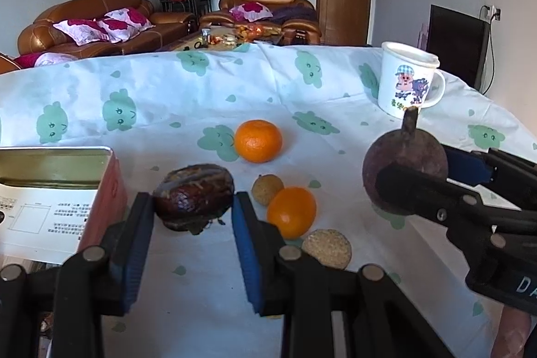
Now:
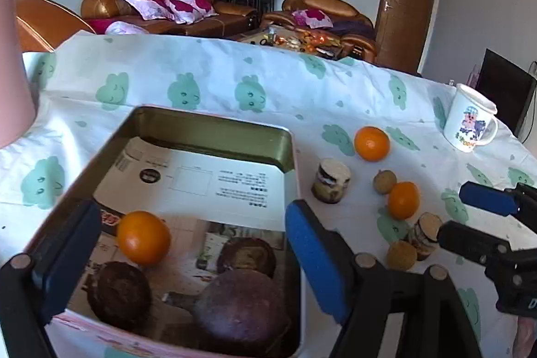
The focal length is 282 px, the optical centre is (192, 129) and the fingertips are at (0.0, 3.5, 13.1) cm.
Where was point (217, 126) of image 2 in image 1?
[53, 157]
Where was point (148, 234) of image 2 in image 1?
out of view
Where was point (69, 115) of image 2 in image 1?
out of view
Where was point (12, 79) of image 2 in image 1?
out of view
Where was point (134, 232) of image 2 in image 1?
out of view
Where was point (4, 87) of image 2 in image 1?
out of view
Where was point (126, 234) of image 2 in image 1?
out of view
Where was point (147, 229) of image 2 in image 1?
out of view
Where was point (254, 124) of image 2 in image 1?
[80, 148]
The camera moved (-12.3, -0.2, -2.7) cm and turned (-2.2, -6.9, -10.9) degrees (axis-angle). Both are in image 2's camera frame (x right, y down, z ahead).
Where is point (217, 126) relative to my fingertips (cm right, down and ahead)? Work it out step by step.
Same point in image 1: (53, 157)
Lens distortion: too large to triangulate
Depth by eye ≈ 26.5 cm
Right of the camera = (x − centre x) × depth ÷ focal length = (217 − 192) × 26.5 ÷ 282 = 2.3 cm
Down from the camera = (y − centre y) × depth ÷ focal length = (126 − 129) × 26.5 ÷ 282 = -0.3 cm
From the fingertips = (right, down, depth) − fingertips = (2.3, -0.3, 26.5) − (0.0, 3.5, 13.1) = (2.3, -3.8, 13.4) cm
Between the fingers? no
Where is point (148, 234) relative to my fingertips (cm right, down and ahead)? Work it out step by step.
Same point in image 1: out of view, so can't triangulate
Depth by eye ≈ 15.9 cm
Right of the camera ≈ -2.6 cm
Down from the camera ≈ 6.3 cm
From the fingertips = (right, down, depth) − fingertips = (-2.6, 6.3, 15.9) − (0.0, 3.5, 13.1) = (-2.6, 2.8, 2.8) cm
Between the fingers? no
